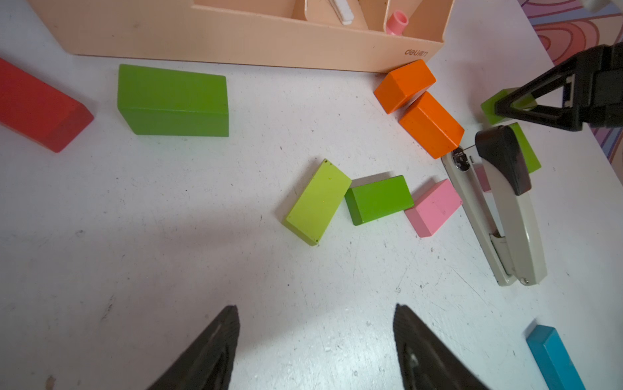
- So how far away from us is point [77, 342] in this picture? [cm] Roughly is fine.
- 12cm.
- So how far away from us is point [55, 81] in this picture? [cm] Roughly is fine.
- 15cm.
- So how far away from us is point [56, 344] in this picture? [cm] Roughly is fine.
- 12cm.
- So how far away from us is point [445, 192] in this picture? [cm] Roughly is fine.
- 22cm.
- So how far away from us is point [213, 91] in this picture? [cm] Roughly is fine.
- 15cm.
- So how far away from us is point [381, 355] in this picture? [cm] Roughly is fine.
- 17cm.
